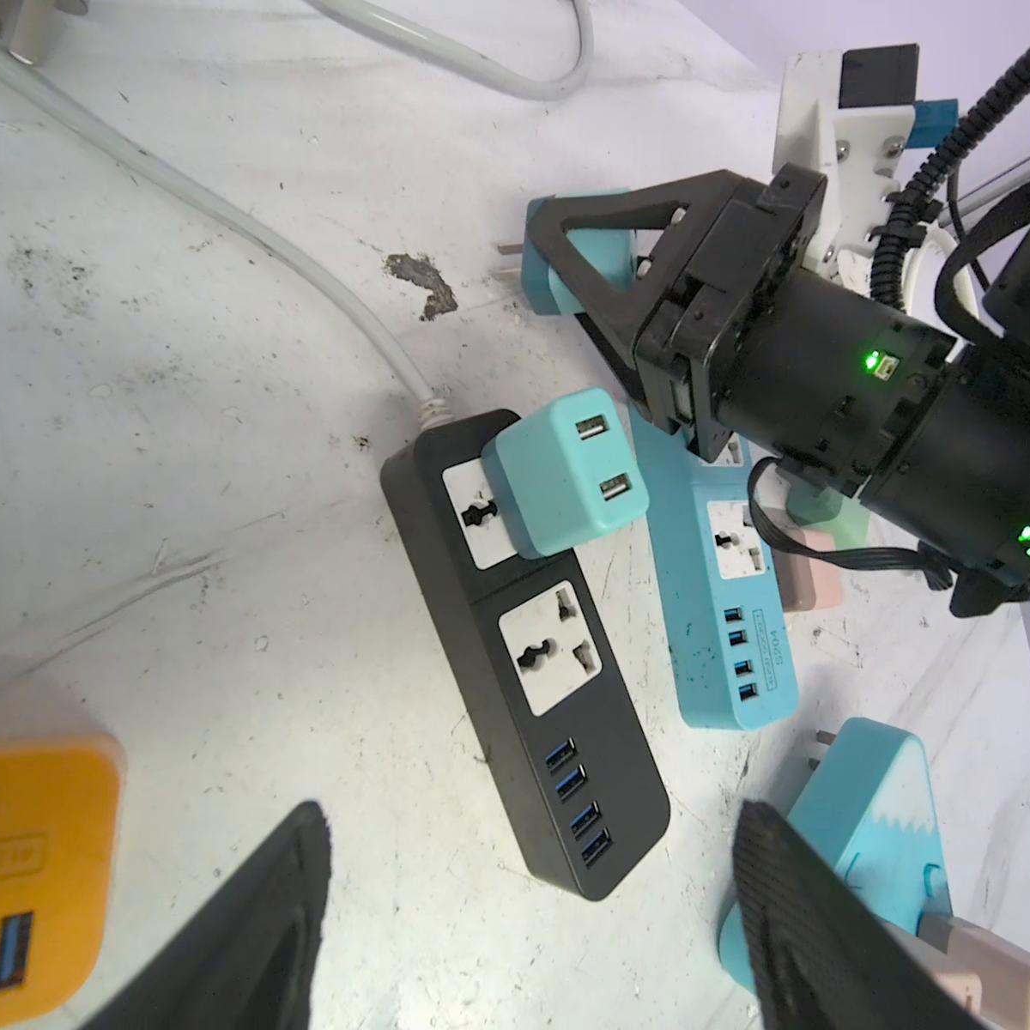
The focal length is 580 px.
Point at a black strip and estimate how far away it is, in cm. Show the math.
Location: (535, 713)
Endpoints: (442, 425), (618, 886)
Apparent size = sqrt((618 - 442)^2 + (886 - 425)^2) = 493 px
Real size: about 15.8 cm
Depth = focal length * real size / apparent size = 580 * 15.8 / 493 = 18.6 cm
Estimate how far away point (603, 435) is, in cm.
17.4
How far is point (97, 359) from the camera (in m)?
0.172
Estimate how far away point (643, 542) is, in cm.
28.0
